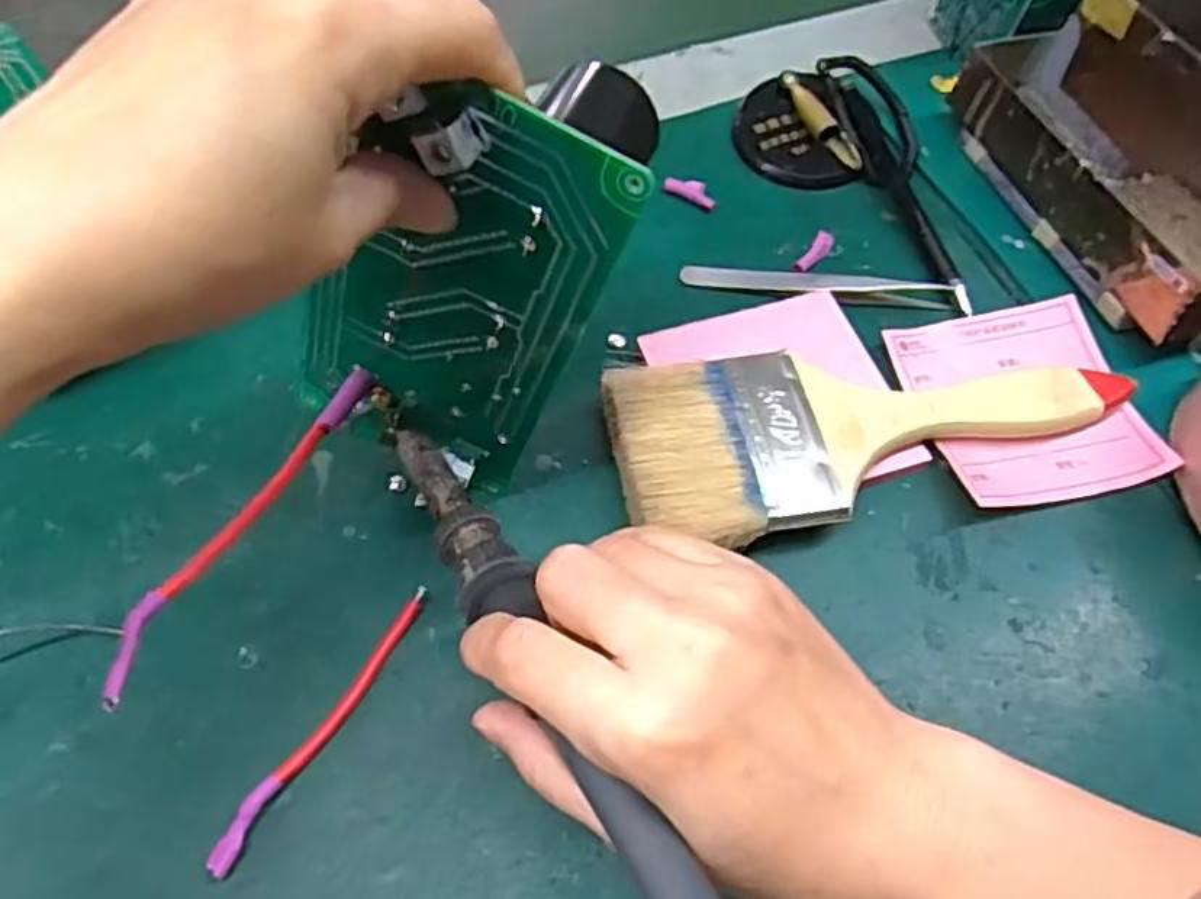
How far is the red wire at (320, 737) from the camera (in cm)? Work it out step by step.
Opposite edges: (426, 589), (208, 873)
Actual size parallel to the image plane: about 11.1 cm
Apparent size = sqrt((426 - 208)^2 + (873 - 589)^2) = 358 px
Focal length: about 850 px
Depth = focal length * actual size / apparent size = 850 * 11.1 / 358 = 26.4 cm
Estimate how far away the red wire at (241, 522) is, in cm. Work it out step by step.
Opposite edges: (361, 368), (101, 694)
Actual size parallel to the image plane: about 11.7 cm
Apparent size = sqrt((361 - 101)^2 + (694 - 368)^2) = 417 px
Depth = focal length * actual size / apparent size = 850 * 11.7 / 417 = 23.8 cm
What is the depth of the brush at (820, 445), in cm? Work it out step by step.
Opposite edges: (612, 448), (1132, 394)
Actual size parallel to the image plane: about 19.1 cm
Apparent size = sqrt((1132 - 612)^2 + (448 - 394)^2) = 523 px
Depth = focal length * actual size / apparent size = 850 * 19.1 / 523 = 31.0 cm
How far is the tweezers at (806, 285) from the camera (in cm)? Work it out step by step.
Opposite edges: (679, 271), (969, 299)
Actual size parallel to the image plane: about 12.3 cm
Apparent size = sqrt((969 - 679)^2 + (299 - 271)^2) = 291 px
Depth = focal length * actual size / apparent size = 850 * 12.3 / 291 = 35.9 cm
